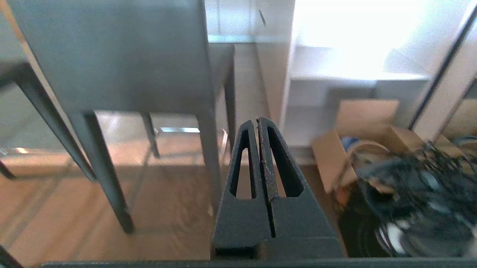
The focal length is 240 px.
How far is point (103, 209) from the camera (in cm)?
94.8
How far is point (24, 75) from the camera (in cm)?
70.9
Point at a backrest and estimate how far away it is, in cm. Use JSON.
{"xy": [120, 49], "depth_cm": 45.6}
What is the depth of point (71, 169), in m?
1.10
